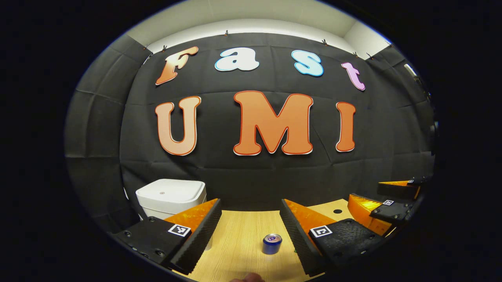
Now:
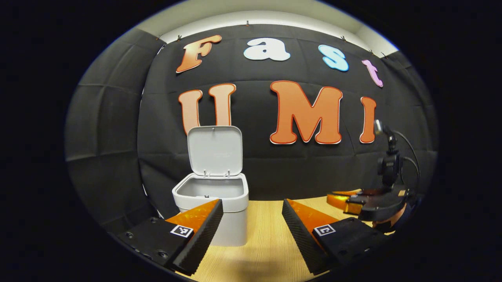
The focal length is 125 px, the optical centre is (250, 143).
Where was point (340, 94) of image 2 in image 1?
[310, 101]
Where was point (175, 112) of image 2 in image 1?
[152, 123]
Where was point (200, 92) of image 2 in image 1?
[172, 105]
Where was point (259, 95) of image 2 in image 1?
[224, 106]
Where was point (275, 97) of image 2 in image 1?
[238, 108]
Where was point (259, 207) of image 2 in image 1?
[230, 217]
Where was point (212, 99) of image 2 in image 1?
[181, 112]
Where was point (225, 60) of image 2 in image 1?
[197, 72]
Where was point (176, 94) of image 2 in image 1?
[154, 105]
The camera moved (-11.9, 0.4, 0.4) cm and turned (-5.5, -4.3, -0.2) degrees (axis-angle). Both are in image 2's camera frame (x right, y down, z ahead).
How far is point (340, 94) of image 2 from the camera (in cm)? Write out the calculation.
In image 1: (310, 101)
Lens distortion: too large to triangulate
Estimated depth ≈ 44.7 cm
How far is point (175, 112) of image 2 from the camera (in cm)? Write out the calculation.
In image 1: (152, 123)
Lens distortion: too large to triangulate
Estimated depth ≈ 58.2 cm
